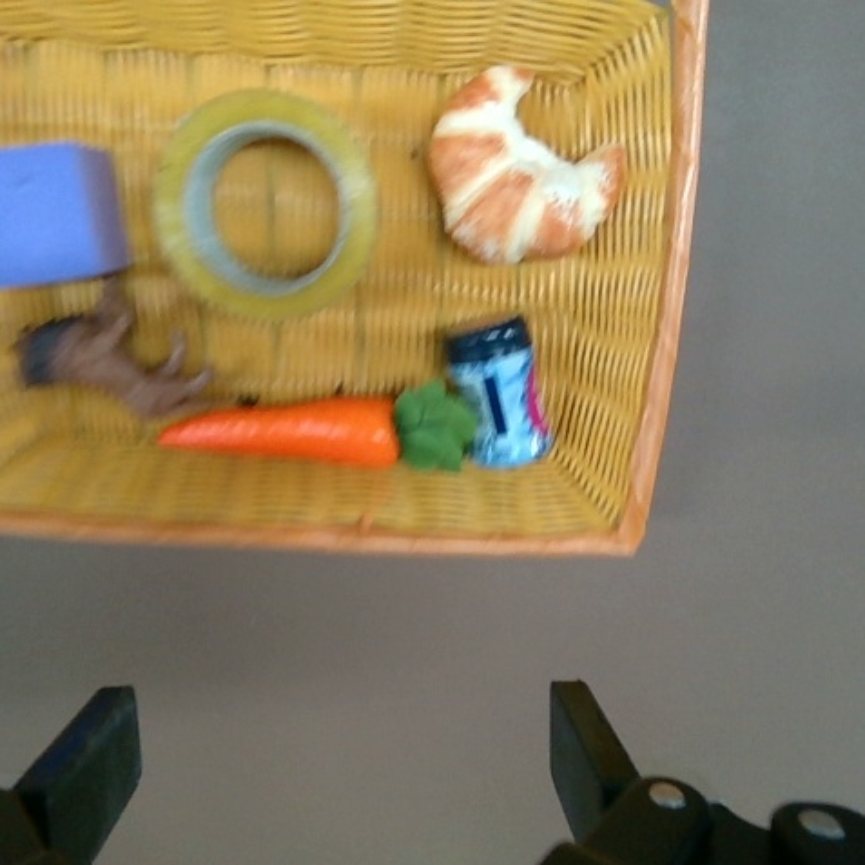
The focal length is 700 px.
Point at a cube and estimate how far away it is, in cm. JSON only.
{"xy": [38, 216], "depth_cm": 33.3}
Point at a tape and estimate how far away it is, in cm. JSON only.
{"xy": [220, 127], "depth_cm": 34.0}
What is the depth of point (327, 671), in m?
0.482
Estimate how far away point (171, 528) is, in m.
0.382
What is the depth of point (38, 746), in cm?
49.6
